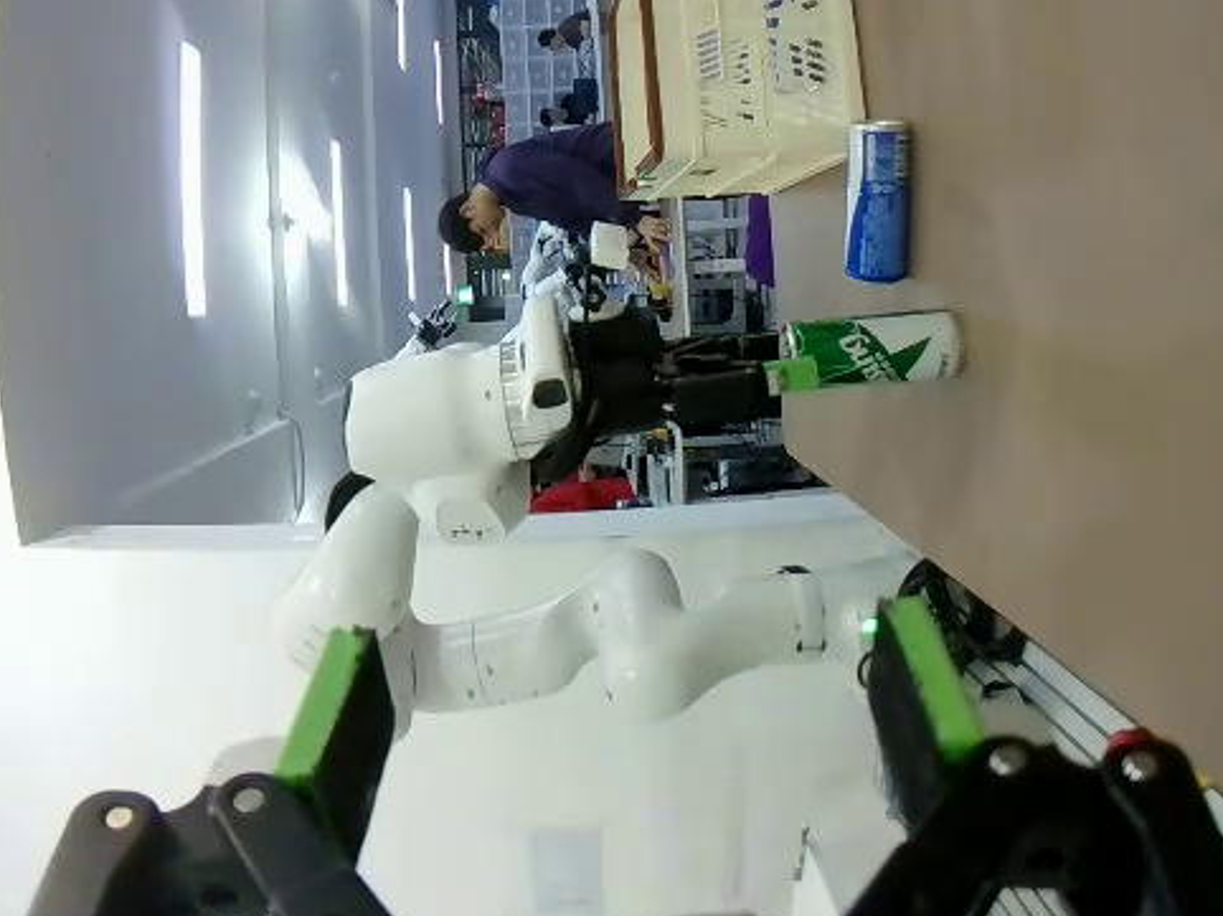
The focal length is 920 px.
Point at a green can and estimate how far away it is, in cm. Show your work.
Location: (869, 353)
Edges: (862, 318), (867, 381)
Span in pixels = √((867 - 862)² + (381 - 318)²) = 63 px
Real span ≈ 4.6 cm
Depth = focal length × real span / span in pixels = 920 × 4.6 / 63 = 67.2 cm
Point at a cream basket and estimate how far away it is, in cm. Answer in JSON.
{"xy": [737, 54], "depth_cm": 80.5}
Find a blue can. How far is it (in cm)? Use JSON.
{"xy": [881, 201], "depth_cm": 71.4}
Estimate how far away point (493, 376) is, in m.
0.652
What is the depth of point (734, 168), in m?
0.902
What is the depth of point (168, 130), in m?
2.981
